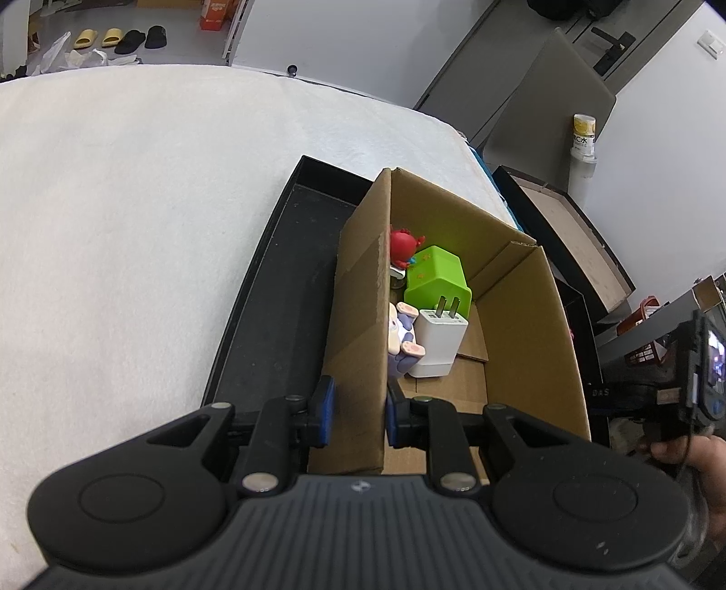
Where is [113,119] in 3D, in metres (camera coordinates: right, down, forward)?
(-0.270, -0.201, 0.253)

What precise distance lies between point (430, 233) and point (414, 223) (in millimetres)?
17

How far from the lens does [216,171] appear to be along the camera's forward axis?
0.923 feet

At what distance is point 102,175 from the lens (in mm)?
221

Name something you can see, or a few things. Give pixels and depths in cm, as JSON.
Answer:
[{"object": "green block", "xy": [434, 278], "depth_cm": 24.2}, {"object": "cardboard box", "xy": [522, 317], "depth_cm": 26.2}, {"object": "white charger", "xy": [439, 343], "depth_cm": 24.0}, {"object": "red toy", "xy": [402, 245], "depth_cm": 24.8}, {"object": "white cloth", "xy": [135, 204], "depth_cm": 22.7}, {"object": "pale purple figurine", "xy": [402, 336], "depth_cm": 21.4}]

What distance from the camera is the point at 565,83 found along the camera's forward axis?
22.85 inches

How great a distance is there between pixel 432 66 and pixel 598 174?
97.8 cm

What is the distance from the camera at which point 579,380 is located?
194mm

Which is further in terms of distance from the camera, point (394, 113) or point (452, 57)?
point (452, 57)

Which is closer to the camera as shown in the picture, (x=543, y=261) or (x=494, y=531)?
(x=494, y=531)

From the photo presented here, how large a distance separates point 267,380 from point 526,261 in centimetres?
23.5

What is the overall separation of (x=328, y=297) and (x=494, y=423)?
0.196 meters

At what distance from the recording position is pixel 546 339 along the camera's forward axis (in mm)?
232

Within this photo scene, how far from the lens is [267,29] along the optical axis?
0.986 m

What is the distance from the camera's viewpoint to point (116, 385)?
162 mm

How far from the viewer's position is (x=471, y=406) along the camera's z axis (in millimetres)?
260

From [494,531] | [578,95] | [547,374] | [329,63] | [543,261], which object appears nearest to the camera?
[494,531]

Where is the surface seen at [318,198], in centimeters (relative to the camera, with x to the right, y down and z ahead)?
(-4.1, -10.3, 31.9)
